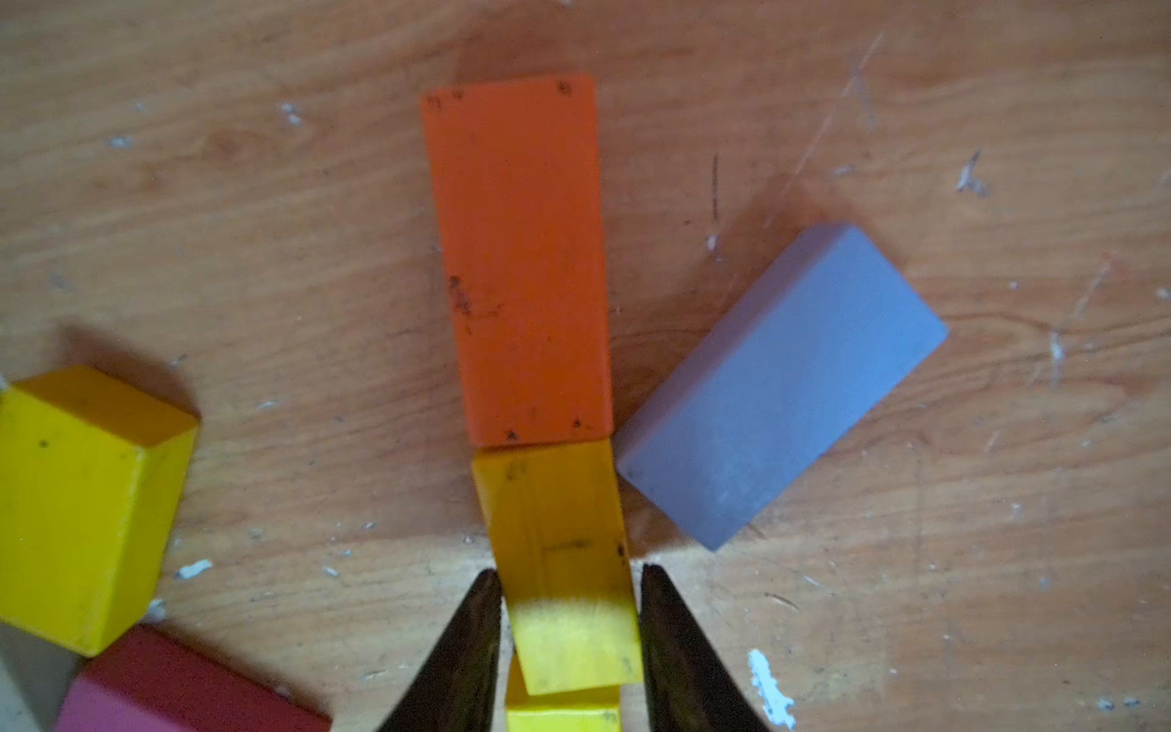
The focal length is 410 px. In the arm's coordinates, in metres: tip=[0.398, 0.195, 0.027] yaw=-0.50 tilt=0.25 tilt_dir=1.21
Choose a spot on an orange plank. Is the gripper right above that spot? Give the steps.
Orange plank: pixel (510, 133)
Where the gripper would land: (575, 590)
Error right in the picture ≈ -0.011 m
Error up in the picture ≈ 0.090 m
Picture right, in the arm's axes = (cos(yaw), sin(yaw)) = (cos(-0.50), sin(-0.50)) = (0.878, -0.479)
Picture up, in the arm's axes = (-sin(yaw), cos(yaw)) = (0.479, 0.878)
Move = error right * picture right + error up * picture up = -0.011 * (0.878, -0.479) + 0.090 * (0.479, 0.878) = (0.033, 0.084) m
New position = tip + move = (0.398, 0.195) + (0.033, 0.084) = (0.431, 0.279) m
Length of the move = sqrt(0.033^2 + 0.084^2) = 0.090 m
Lined up (within 0.02 m)? 0.090 >= 0.02, so no
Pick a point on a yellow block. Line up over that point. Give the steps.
Yellow block: pixel (546, 491)
Where the gripper would land: (575, 590)
Error right in the picture ≈ -0.006 m
Error up in the picture ≈ 0.026 m
Picture right, in the arm's axes = (cos(yaw), sin(yaw)) = (cos(-0.50), sin(-0.50)) = (0.878, -0.479)
Picture up, in the arm's axes = (-sin(yaw), cos(yaw)) = (0.479, 0.878)
Move = error right * picture right + error up * picture up = -0.006 * (0.878, -0.479) + 0.026 * (0.479, 0.878) = (0.007, 0.026) m
New position = tip + move = (0.398, 0.195) + (0.007, 0.026) = (0.405, 0.221) m
Length of the move = sqrt(0.007^2 + 0.026^2) = 0.027 m
Lined up already (within 0.02 m)? 0.027 >= 0.02, so no
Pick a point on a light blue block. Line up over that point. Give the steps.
Light blue block: pixel (831, 329)
Where the gripper would land: (575, 590)
Error right in the picture ≈ 0.047 m
Error up in the picture ≈ 0.059 m
Picture right, in the arm's axes = (cos(yaw), sin(yaw)) = (cos(-0.50), sin(-0.50)) = (0.878, -0.479)
Picture up, in the arm's axes = (-sin(yaw), cos(yaw)) = (0.479, 0.878)
Move = error right * picture right + error up * picture up = 0.047 * (0.878, -0.479) + 0.059 * (0.479, 0.878) = (0.070, 0.029) m
New position = tip + move = (0.398, 0.195) + (0.070, 0.029) = (0.468, 0.224) m
Length of the move = sqrt(0.070^2 + 0.029^2) = 0.076 m
Lined up already (within 0.02 m)? 0.076 >= 0.02, so no
